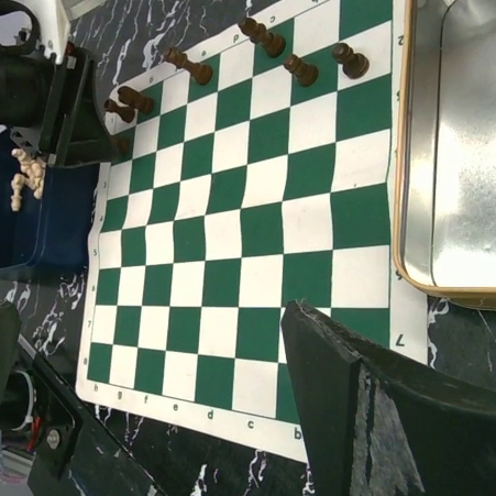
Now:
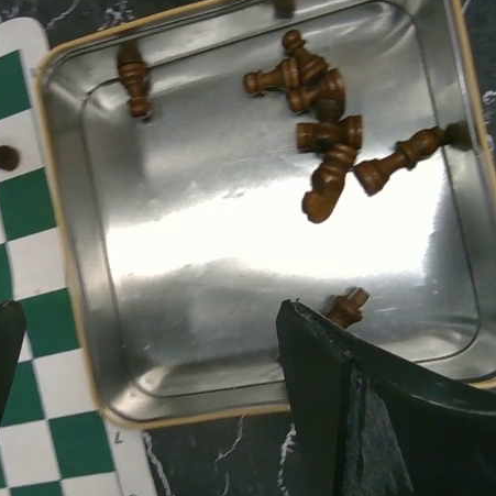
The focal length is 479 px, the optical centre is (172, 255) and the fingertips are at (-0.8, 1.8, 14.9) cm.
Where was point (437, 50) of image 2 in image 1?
out of view
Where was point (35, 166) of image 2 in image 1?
[382, 72]
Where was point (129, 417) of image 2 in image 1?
[418, 282]
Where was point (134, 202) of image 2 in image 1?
[480, 105]
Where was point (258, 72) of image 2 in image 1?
out of view
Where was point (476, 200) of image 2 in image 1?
out of view
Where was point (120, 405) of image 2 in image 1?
[413, 273]
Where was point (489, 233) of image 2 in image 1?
out of view
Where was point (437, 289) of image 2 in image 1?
out of view
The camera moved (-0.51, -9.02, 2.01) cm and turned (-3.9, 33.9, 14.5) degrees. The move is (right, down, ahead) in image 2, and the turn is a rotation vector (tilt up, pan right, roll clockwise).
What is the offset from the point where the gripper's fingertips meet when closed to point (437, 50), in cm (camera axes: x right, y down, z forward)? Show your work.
Same point in image 1: out of view, so can't triangulate
Estimated depth ≈ 22.0 cm
Right of the camera ≈ 12.3 cm
Down from the camera ≈ -9.6 cm
From the fingertips = (right, down, depth) - fingertips = (12.3, -9.6, 22.0) - (-0.8, 1.8, 14.9) = (13.1, -11.4, 7.1) cm
Is that point where the fingertips would close? no
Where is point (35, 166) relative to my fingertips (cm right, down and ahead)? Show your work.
Same point in image 1: (382, 72)
Lens distortion: small
With the camera's turn undone = (382, 72) rotated by (3.9, -33.9, -14.5) degrees = (34, 32)
Shift in y = 32 - 166 = -134 px
Pixels from centre = 32 - 255 = -223 px
Depth = (focal length × move down - pixels from centre × move ahead) / shift = (479 × (-9.02) - (-223) × 2.01) / (-134) = (-4320.58 - (-448.23)) / (-134) = -3872.35 / (-134) = 28.9 cm
Right of the camera = (x - centre x) × depth / focal length = (35 - 172) × 28.9 / 479 = -8.3 cm
Down from the camera = (y - centre y) × depth / focal length = (166 - 255) × 28.9 / 479 = -5.4 cm
From the fingertips = (right, down, depth) - fingertips = (-8.3, -5.4, 28.9) - (-0.8, 1.8, 14.9) = (-7.5, -7.2, 14.0) cm
Is that point where the fingertips would close? no
